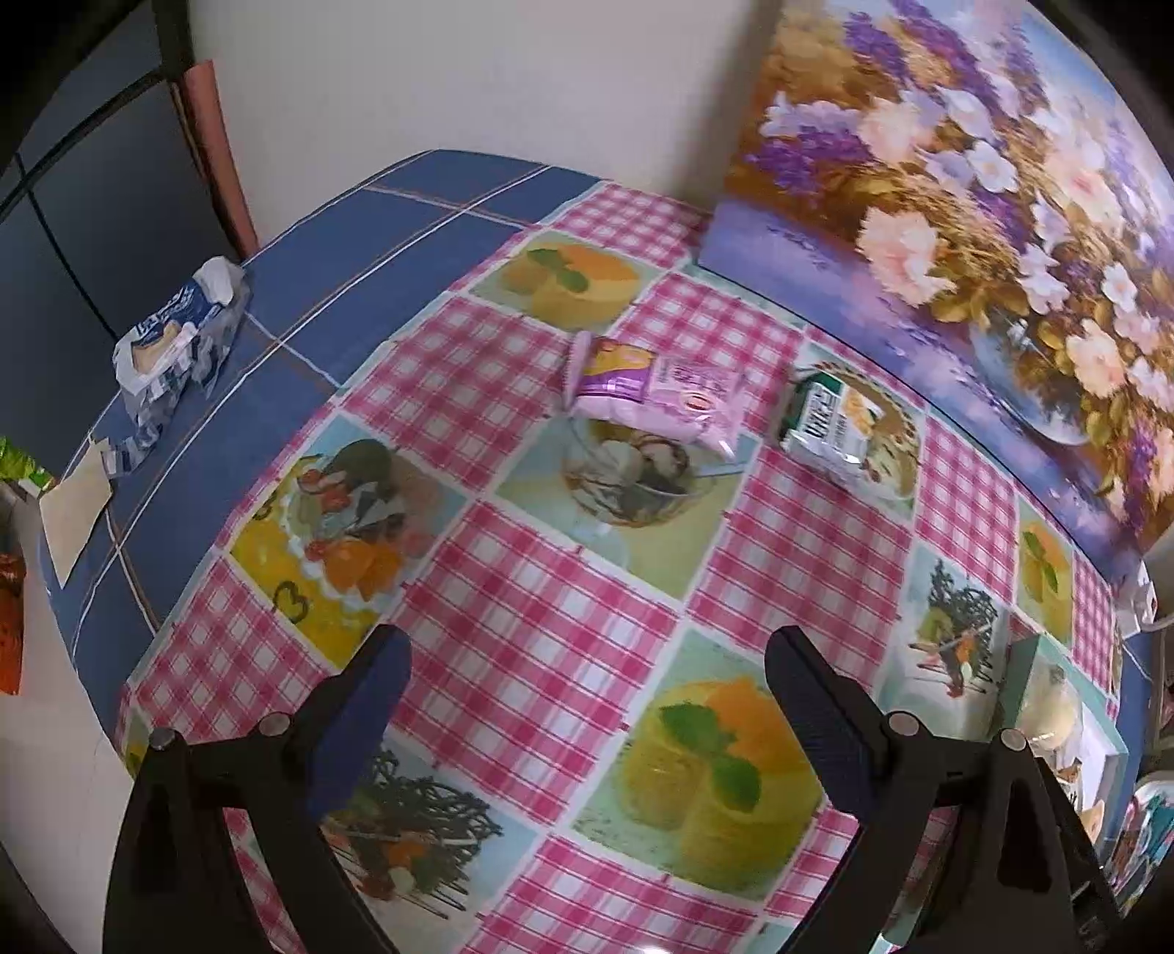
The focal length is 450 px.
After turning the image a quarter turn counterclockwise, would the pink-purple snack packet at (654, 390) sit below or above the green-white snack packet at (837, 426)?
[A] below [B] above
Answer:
A
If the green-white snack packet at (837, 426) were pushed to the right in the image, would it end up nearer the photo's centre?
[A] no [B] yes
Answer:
A
